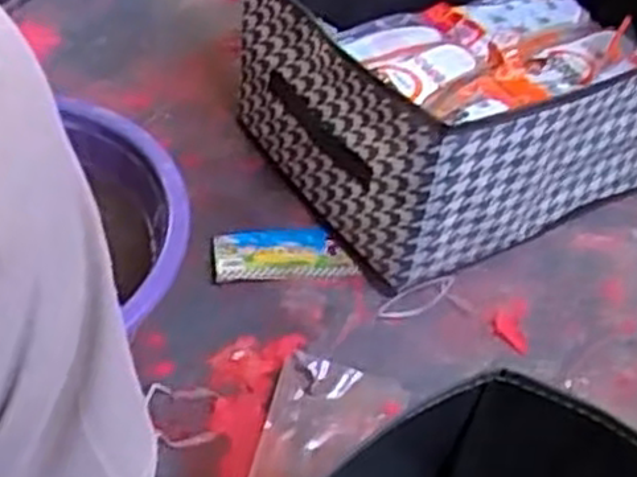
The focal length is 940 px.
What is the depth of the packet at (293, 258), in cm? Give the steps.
Edges: (212, 266), (351, 258)
Actual size ≈ 12.1 cm
Size in pixels = √((351 − 212)² + (266 − 258)²) = 139 px
Depth = focal length × actual size / size in pixels = 940 × 12.1 / 139 = 81.8 cm
